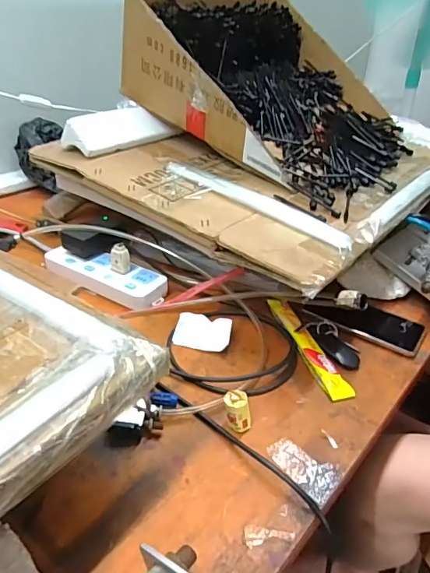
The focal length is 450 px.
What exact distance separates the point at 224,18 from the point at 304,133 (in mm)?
247

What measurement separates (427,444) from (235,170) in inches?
19.62

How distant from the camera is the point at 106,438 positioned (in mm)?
472

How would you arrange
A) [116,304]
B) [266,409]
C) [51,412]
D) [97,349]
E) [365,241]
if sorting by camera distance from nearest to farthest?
[51,412] < [97,349] < [266,409] < [365,241] < [116,304]

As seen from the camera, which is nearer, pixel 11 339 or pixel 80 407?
pixel 80 407

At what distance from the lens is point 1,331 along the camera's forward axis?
39.8cm

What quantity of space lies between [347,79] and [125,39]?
1.637ft

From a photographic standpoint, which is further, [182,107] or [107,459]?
[182,107]

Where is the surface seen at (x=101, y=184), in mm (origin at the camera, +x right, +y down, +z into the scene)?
(-179, -160, 711)

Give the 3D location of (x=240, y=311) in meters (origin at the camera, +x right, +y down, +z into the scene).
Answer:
(0.037, 0.037, 0.653)

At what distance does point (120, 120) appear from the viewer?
81.2cm

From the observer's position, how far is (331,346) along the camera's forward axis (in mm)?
601

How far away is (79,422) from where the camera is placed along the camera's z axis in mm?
320

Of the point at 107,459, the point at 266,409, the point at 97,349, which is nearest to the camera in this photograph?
the point at 97,349

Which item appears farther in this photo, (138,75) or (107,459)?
(138,75)

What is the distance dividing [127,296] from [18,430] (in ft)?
1.192

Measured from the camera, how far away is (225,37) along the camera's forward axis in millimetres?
799

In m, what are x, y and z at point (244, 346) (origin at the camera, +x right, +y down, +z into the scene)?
(0.039, 0.081, 0.602)

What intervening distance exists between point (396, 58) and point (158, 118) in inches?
73.07

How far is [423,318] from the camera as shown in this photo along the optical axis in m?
0.680

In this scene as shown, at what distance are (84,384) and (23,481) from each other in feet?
0.249

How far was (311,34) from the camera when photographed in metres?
1.013

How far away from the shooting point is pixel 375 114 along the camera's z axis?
982mm
